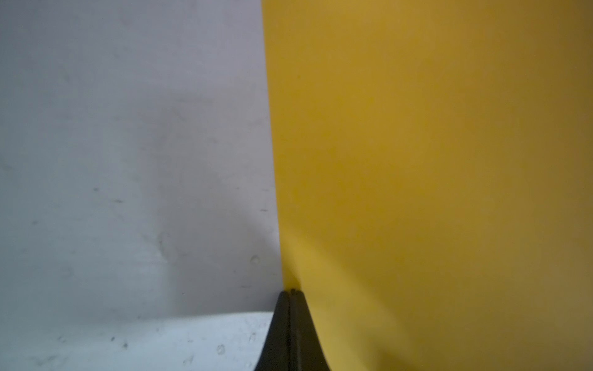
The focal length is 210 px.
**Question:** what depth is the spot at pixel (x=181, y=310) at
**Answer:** The camera is separated from the spot at pixel (x=181, y=310) by 8.4 cm.

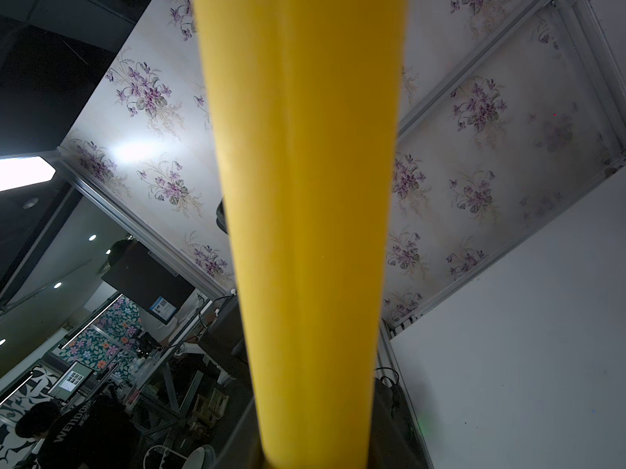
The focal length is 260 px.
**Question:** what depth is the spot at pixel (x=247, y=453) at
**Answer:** The camera is separated from the spot at pixel (x=247, y=453) by 6.8 cm.

